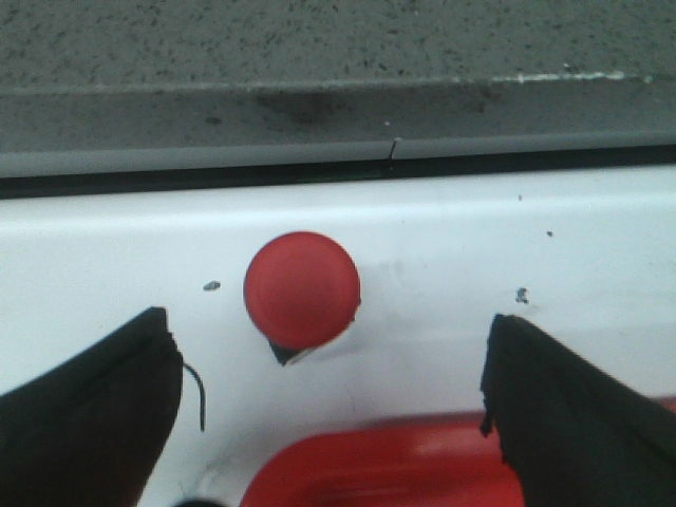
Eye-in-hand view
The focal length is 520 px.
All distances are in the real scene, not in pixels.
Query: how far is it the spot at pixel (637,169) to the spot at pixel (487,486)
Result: About 18.3 cm.
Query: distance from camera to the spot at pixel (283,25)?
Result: About 18.5 cm.
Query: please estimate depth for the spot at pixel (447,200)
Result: About 26.8 cm.
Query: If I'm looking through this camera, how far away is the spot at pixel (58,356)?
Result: About 23.3 cm.
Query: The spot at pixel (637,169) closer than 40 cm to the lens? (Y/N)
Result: Y.
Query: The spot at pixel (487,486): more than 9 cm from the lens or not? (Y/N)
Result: Y.
